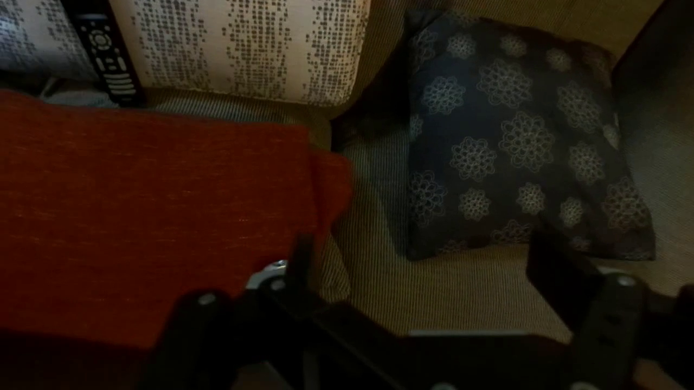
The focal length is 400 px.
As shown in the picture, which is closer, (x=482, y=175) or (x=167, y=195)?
(x=167, y=195)

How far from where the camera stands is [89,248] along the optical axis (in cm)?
48.9

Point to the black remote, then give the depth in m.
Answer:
(108,59), 0.564 m

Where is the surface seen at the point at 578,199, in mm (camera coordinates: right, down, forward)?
(397, 4, 689)

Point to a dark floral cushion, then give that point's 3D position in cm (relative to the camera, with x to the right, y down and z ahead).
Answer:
(520, 135), at (29.1, -10.6, 67.7)

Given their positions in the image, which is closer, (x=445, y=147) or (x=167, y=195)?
(x=167, y=195)

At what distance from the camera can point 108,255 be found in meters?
0.494

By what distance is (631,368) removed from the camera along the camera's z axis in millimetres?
75

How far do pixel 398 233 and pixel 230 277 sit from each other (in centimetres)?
31.6

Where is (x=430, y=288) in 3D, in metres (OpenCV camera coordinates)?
(0.141, 0.160, 0.693)

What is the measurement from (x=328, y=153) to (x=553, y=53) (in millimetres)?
479

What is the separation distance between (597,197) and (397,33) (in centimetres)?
47.4

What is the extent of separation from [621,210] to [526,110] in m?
0.248

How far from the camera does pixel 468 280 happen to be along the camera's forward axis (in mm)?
717

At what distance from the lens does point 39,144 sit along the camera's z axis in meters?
0.512

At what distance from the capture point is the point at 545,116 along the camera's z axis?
27.43 inches

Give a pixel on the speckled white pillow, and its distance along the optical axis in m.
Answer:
[250, 48], 0.595 m

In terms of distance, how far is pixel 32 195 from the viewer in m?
0.486

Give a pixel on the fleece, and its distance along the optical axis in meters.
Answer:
(162,212), 0.522 meters

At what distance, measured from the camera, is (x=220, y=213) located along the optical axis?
1.775ft

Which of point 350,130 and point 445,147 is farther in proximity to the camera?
point 350,130
